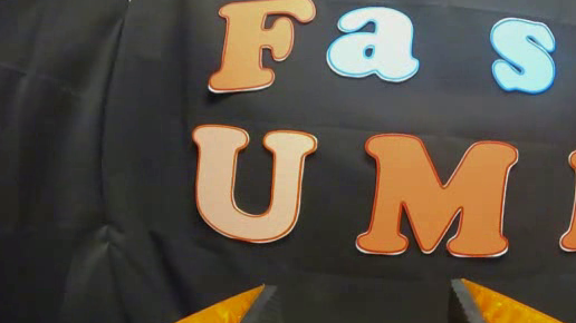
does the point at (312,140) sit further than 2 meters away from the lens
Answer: No.
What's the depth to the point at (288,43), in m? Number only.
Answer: 0.83
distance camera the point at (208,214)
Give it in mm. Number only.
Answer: 798
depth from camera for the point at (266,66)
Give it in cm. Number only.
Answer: 83
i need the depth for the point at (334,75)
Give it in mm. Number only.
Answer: 775
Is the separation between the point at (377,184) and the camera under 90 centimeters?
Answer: Yes.
